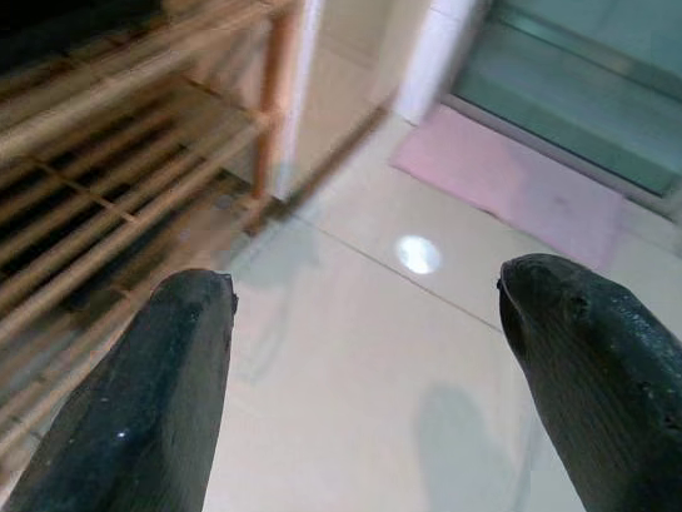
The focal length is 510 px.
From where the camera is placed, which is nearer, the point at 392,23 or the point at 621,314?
the point at 621,314

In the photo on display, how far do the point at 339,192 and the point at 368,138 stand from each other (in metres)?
0.210

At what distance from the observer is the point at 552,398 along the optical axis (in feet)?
0.275

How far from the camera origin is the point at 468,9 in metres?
1.083

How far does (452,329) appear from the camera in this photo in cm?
92.5

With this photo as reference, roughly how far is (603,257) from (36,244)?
1093mm

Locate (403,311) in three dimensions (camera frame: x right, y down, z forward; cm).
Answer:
(11.4, 10.4, 92.9)

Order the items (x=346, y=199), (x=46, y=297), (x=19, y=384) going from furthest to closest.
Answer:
(x=346, y=199), (x=19, y=384), (x=46, y=297)

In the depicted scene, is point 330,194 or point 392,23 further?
point 330,194

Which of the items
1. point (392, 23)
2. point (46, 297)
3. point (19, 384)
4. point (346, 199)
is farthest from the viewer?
point (346, 199)

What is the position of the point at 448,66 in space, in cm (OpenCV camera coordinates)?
(25.9, -45.4, 120.4)

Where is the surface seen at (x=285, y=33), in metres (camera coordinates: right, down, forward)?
(-0.076, -0.306, 0.681)

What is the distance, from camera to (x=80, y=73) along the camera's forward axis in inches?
17.20

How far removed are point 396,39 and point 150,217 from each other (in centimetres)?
63.0

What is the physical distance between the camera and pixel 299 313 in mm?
885

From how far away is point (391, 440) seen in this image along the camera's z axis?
78.5 cm

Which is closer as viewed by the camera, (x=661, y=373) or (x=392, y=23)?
(x=661, y=373)

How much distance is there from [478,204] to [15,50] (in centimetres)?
95.1

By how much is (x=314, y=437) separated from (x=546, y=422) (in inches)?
28.44

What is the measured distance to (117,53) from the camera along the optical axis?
47.2 cm

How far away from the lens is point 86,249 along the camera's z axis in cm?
60.0

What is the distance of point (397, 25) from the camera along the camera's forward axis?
0.956 m

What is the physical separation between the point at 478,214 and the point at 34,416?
2.985ft
